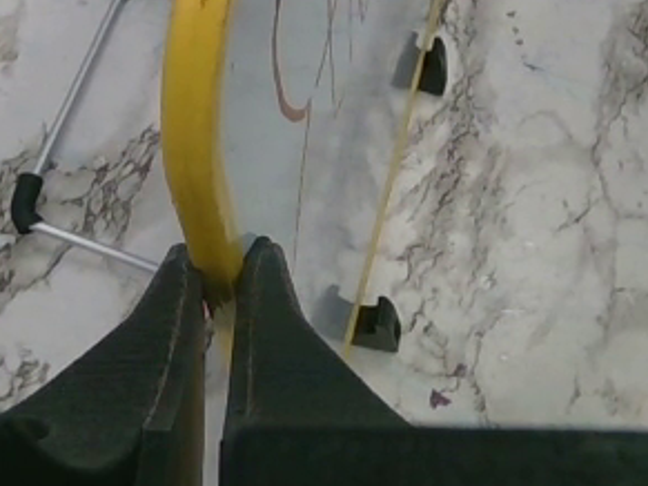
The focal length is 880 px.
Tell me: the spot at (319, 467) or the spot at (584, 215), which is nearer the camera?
spot at (319, 467)
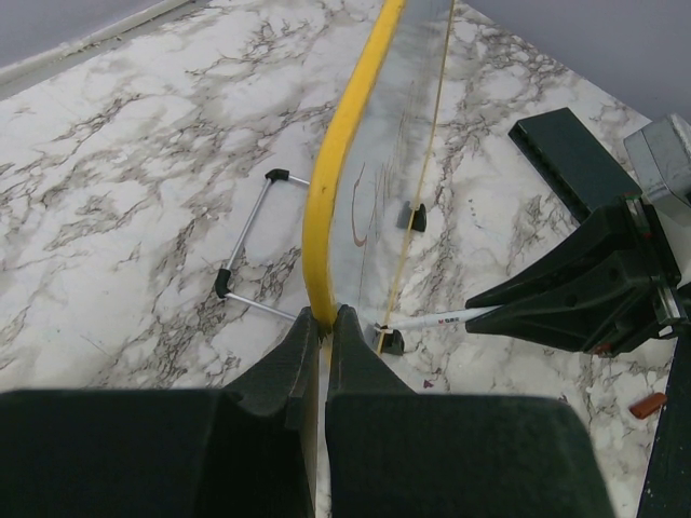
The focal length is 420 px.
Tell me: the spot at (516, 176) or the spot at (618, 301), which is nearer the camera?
spot at (618, 301)
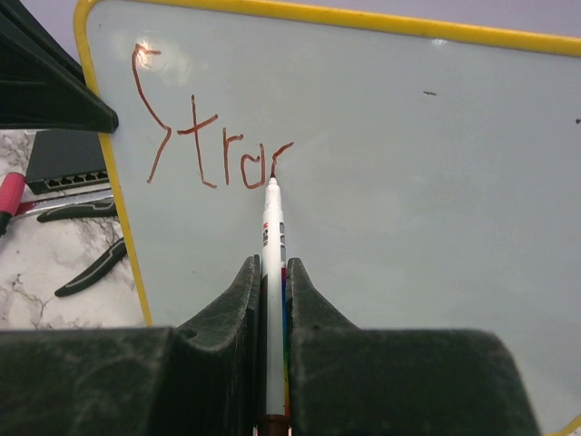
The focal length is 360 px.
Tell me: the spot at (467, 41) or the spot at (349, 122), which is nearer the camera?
spot at (467, 41)
